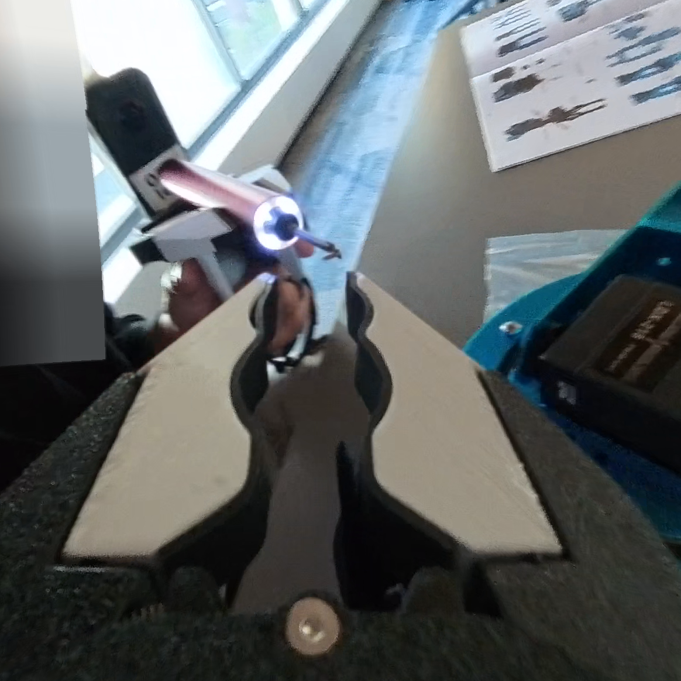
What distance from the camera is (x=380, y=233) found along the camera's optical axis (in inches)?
15.76

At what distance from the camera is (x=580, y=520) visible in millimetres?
69

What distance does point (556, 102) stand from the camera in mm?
424

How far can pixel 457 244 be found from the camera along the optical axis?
35.0 cm

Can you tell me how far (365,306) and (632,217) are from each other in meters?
0.261

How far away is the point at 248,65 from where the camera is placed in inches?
112.98

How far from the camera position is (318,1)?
3.694 meters

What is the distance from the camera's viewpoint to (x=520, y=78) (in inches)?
18.79

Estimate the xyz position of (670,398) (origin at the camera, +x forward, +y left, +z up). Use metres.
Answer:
(0.115, -0.077, -0.013)

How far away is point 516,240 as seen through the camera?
294mm

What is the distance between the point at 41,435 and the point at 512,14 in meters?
0.720

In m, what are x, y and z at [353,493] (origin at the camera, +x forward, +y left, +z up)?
(0.244, -0.006, -0.077)

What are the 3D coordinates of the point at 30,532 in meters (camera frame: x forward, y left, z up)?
(0.064, 0.043, -0.026)

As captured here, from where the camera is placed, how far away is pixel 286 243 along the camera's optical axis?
0.565ft
